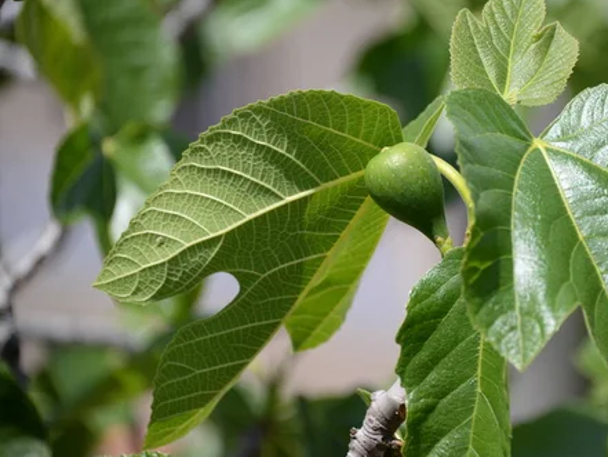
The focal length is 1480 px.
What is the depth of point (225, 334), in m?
0.512
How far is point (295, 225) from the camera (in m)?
0.507
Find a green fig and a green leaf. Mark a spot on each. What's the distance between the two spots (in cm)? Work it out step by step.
Green fig: at (410, 188), depth ≈ 46.9 cm
Green leaf: at (258, 238), depth ≈ 50.2 cm
Gap across the image ≈ 5.4 cm
Depth gap = 50.2 − 46.9 = 3.3 cm
Straight-line distance = √(gap across the image² + depth gap²) = √(5.4² + 3.3²) = 6.3 cm
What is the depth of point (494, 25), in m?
0.499
